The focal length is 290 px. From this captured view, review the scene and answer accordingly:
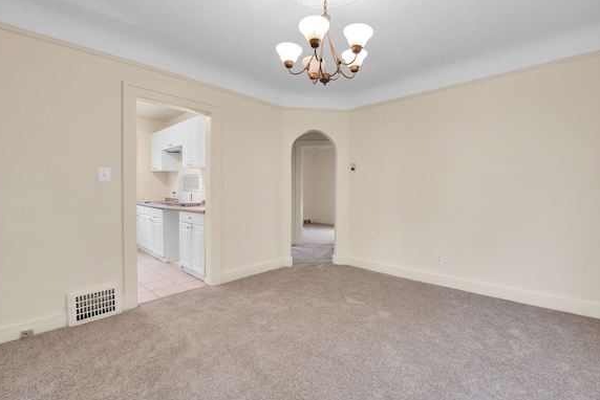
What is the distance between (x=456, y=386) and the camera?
5.43 feet

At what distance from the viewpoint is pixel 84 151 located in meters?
2.41

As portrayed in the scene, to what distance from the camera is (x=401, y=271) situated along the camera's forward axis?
3677mm

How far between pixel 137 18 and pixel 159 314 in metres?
2.47

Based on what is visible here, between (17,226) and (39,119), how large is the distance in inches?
31.6

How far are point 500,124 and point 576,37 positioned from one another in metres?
0.86

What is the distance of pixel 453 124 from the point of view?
3.22 metres

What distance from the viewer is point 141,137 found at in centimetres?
571

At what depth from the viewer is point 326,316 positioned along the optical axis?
2561 mm

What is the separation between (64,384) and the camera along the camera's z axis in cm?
168

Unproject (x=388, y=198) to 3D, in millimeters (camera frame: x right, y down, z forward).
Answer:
(1153, -22, 3780)

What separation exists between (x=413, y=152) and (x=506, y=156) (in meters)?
0.95

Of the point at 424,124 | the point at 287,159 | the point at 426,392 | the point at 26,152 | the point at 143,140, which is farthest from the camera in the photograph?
the point at 143,140

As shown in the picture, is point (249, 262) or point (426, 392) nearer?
point (426, 392)

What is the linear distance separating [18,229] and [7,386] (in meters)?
1.05

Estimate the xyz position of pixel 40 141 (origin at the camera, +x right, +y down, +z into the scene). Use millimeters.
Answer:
(-1948, -438, 2215)

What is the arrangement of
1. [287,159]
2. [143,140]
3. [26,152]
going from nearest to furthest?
[26,152] → [287,159] → [143,140]

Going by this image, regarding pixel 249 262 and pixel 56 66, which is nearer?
pixel 56 66

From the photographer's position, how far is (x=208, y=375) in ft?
5.82

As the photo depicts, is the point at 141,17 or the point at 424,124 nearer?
the point at 141,17

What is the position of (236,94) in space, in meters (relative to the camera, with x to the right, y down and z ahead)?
(-0.76, -1.27, 3.50)

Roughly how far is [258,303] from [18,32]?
9.31 feet

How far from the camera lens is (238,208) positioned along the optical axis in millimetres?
3594
